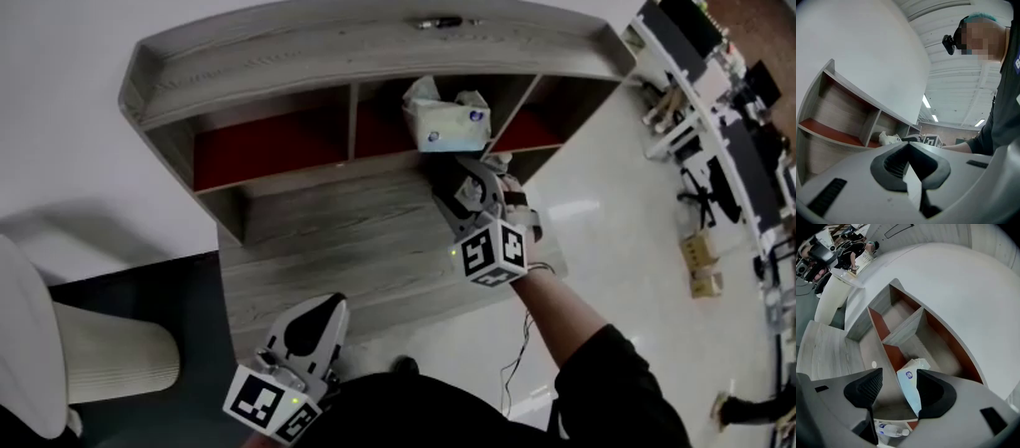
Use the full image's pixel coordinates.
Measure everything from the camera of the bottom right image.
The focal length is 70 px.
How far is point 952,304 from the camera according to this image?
311 mm

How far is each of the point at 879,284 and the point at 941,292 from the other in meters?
0.750

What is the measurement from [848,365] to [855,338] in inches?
10.24

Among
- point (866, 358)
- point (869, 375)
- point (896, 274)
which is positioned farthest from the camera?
point (896, 274)

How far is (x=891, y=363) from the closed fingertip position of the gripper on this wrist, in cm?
12.7

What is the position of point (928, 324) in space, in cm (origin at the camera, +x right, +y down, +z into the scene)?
(10.3, -5.6, 33.1)

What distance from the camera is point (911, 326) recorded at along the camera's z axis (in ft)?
0.884

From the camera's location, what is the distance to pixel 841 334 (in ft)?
1.208

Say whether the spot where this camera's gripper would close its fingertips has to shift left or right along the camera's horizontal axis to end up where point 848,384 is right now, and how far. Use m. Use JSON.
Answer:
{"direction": "left", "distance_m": 0.028}

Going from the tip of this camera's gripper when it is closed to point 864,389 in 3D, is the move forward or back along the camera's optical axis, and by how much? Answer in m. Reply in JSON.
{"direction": "back", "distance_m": 0.057}

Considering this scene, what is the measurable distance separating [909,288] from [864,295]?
2.343 ft

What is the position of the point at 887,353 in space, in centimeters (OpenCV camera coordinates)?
(-7.7, 6.7, 23.4)

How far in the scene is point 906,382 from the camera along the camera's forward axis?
170mm

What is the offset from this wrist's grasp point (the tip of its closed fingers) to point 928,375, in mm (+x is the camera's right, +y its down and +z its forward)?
(48, -6, -33)

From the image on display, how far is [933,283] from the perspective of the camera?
380 mm

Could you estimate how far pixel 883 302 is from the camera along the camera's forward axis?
16.52 inches

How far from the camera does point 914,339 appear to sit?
1.119 ft

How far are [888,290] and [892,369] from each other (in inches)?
17.80

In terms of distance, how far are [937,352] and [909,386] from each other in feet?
0.629

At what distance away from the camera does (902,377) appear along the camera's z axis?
0.583 feet

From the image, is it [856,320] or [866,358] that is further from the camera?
[866,358]

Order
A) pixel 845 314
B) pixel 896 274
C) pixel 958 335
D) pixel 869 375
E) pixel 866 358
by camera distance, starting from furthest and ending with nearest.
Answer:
pixel 845 314
pixel 896 274
pixel 866 358
pixel 958 335
pixel 869 375

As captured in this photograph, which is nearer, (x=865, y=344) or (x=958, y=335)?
(x=958, y=335)

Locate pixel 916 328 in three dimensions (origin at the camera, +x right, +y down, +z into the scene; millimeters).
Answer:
(40, -34, 310)

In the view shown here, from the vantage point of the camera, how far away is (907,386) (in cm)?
16.5

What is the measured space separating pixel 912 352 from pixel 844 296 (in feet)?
5.418

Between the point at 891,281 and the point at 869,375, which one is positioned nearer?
the point at 869,375
